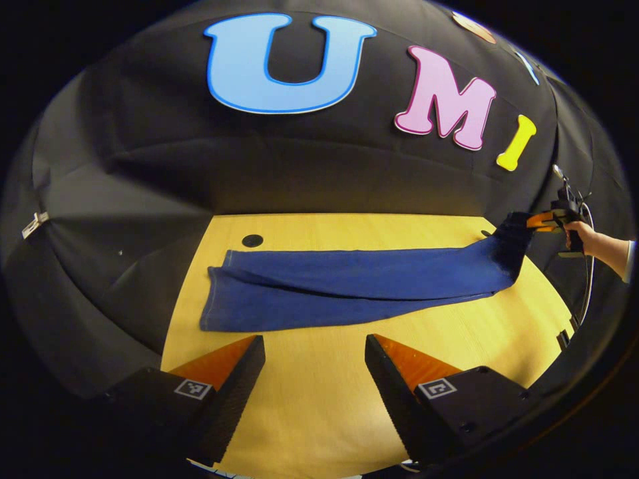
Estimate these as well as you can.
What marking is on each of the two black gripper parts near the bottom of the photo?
Each one has a small square black-and-white marker, like a printed tag.
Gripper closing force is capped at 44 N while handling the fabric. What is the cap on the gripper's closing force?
The gripper's closing force is capped at 44 N.
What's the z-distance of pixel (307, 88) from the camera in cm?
31.6 cm.
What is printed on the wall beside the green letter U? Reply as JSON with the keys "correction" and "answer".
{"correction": "The letter U is light blue, not green.", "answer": "A pink letter M is beside it."}
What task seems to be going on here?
Folding or straightening a pair of trousers
